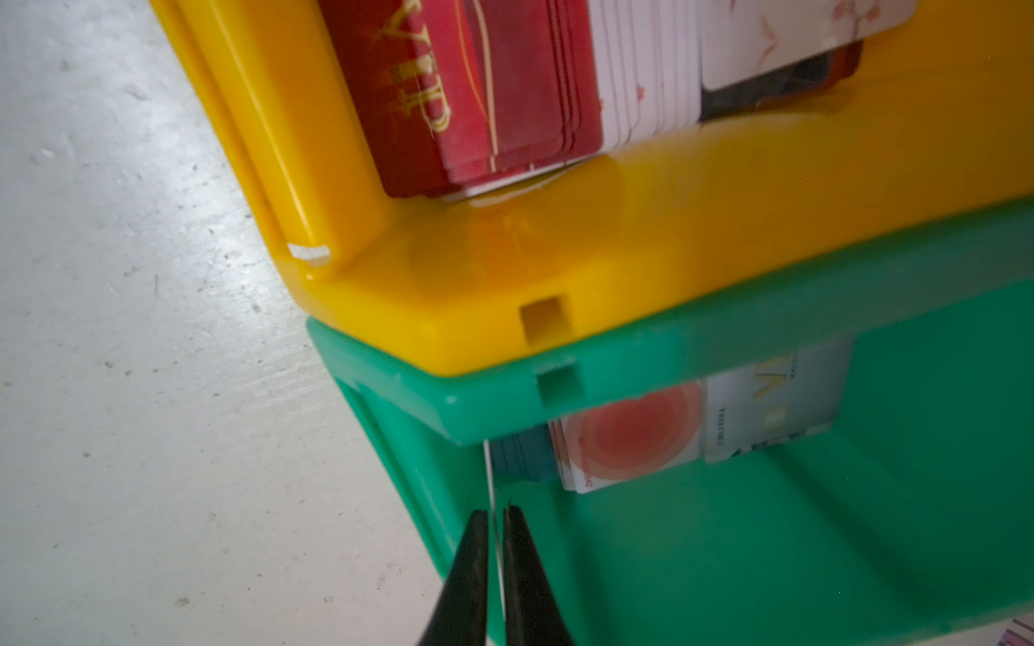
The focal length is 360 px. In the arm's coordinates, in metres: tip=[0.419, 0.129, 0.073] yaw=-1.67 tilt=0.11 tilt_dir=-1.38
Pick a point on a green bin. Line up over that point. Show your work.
Green bin: at (699, 559)
Going straight down, the gripper lands at: (477, 388)
Gap right in the image ≈ 0.073 m
Gap up in the image ≈ -0.036 m
Image right, in the arm's axes = (cos(yaw), sin(yaw)) = (cos(-1.67), sin(-1.67)) = (-0.099, -0.995)
Image up, in the arm's axes = (-sin(yaw), cos(yaw)) = (0.995, -0.099)
Move = gap right × image right + gap up × image up = 0.073 × (-0.099, -0.995) + (-0.036) × (0.995, -0.099) = (-0.043, -0.069) m
Target = tip + move = (0.419, 0.129) + (-0.043, -0.069) = (0.376, 0.060) m
Distance to move = √((-0.043)² + (-0.069)²) = 0.081 m
Lined up before the move (within 0.02 m)? 0.081 ≥ 0.02, so no
